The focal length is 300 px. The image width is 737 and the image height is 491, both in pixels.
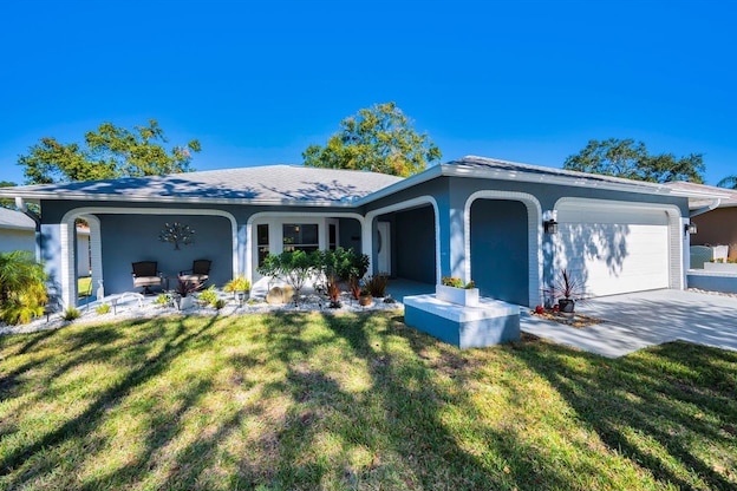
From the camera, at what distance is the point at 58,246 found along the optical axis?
6900 millimetres

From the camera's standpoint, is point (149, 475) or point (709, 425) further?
point (709, 425)

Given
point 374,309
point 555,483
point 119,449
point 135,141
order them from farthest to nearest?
1. point 135,141
2. point 374,309
3. point 119,449
4. point 555,483

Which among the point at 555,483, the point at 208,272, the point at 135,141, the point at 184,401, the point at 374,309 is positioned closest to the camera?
the point at 555,483

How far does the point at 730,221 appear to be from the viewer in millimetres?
11398

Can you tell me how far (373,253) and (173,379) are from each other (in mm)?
6637

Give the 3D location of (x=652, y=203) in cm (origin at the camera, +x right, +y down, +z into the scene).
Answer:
(799, -118, 846)

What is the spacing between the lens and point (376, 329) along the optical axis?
5.51 m

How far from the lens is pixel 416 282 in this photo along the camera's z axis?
11379 millimetres

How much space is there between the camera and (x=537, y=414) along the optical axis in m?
2.81

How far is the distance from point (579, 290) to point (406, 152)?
20.4 meters

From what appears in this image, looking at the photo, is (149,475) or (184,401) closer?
(149,475)

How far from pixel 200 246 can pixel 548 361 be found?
33.4ft

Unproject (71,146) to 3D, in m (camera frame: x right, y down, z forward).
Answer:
(-23.34, -7.74, 23.58)

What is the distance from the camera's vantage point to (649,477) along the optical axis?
205 cm

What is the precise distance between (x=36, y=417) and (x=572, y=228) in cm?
998

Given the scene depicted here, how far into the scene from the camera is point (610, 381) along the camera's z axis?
3414mm

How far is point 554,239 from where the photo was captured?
686 cm

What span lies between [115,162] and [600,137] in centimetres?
4315

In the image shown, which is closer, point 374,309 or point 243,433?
point 243,433

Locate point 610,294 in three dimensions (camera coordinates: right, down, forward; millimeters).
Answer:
(6720, 1367, 8359)

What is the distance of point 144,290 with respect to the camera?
9.25m

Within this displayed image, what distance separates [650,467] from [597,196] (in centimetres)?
712
